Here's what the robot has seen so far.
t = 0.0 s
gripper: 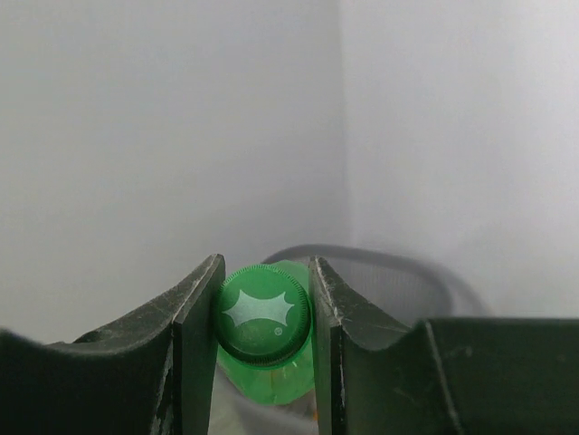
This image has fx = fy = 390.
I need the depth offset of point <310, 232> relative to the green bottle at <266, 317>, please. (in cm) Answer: around 60.9 cm
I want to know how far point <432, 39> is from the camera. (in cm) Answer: around 41.5 cm
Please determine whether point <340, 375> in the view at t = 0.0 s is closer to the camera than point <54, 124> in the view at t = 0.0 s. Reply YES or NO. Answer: YES
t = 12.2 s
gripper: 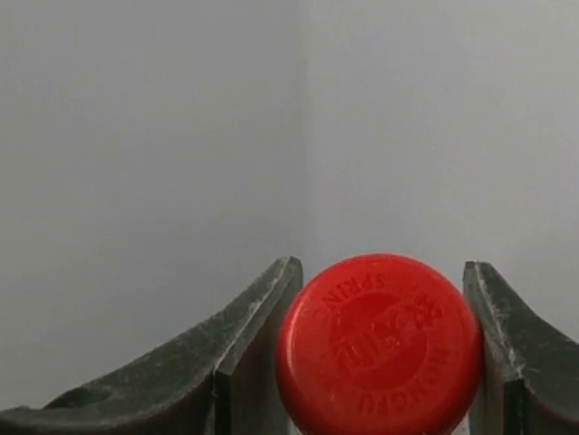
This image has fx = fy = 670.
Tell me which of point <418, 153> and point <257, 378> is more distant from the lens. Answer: point <418, 153>
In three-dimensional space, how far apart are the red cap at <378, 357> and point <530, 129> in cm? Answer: around 30.5 cm
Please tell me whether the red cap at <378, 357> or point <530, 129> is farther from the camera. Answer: point <530, 129>
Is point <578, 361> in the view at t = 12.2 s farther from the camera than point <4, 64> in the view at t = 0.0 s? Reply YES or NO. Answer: NO
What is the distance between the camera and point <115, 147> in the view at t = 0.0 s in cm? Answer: around 54.0 cm
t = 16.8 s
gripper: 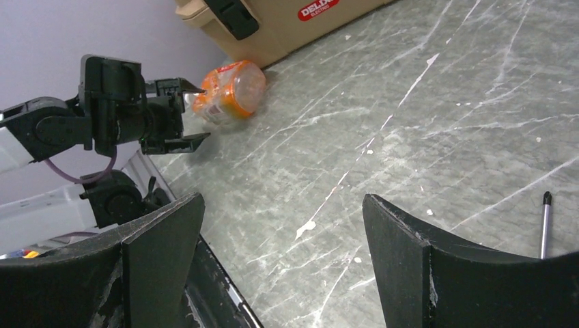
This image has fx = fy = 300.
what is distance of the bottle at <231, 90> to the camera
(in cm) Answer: around 53.3 cm
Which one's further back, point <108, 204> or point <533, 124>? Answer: point <108, 204>
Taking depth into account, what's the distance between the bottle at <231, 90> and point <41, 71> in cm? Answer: around 37.6 cm
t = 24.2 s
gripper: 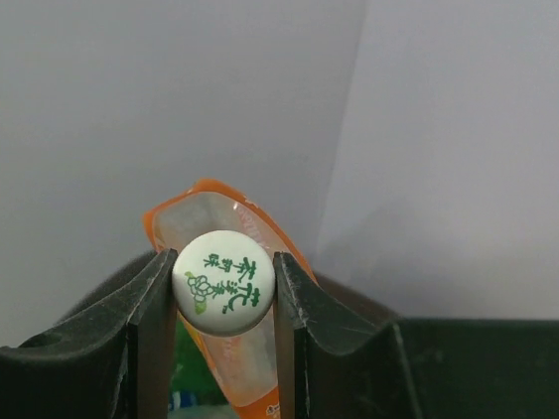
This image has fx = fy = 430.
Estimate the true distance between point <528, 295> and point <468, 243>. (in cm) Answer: around 5.0 cm
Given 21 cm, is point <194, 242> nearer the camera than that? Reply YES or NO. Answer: YES
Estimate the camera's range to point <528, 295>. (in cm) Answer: around 23.6 cm
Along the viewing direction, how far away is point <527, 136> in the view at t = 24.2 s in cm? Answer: around 22.7 cm
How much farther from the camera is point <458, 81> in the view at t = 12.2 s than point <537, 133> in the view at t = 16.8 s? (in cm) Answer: 10.9 cm
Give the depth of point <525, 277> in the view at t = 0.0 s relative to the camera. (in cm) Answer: around 39.8 cm
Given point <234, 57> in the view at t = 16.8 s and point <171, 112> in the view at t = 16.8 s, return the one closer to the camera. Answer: point <171, 112> in the view at t = 16.8 s
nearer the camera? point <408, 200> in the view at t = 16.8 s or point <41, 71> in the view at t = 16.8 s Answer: point <408, 200> in the view at t = 16.8 s
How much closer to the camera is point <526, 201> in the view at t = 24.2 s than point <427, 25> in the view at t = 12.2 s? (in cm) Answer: 19.2 cm
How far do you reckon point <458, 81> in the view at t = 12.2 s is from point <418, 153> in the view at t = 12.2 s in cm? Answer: around 7.3 cm
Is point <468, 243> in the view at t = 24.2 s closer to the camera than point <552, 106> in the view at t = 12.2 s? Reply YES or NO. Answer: YES
